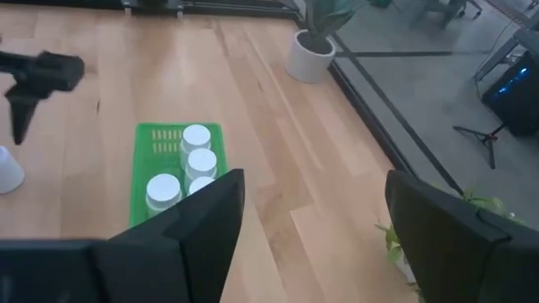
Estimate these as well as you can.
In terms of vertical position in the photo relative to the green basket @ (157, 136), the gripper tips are further down.
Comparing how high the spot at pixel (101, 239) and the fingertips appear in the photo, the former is lower.
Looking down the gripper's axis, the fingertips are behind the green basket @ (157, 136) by 29.7 cm.
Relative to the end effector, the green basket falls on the left.
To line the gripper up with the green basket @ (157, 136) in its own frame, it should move 19.7 cm left and 8.4 cm down.
